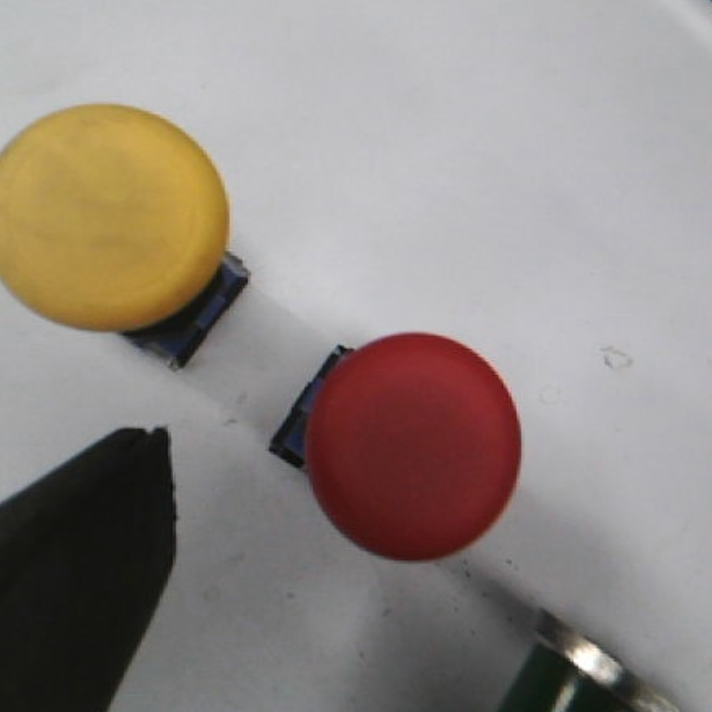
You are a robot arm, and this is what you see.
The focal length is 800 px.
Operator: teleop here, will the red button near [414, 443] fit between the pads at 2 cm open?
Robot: no
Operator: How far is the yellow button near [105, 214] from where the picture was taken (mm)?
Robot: I'd estimate 131 mm.
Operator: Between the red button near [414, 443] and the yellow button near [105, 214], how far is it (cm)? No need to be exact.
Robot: Looks like 6 cm.
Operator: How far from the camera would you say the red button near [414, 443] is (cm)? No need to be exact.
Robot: About 14 cm.
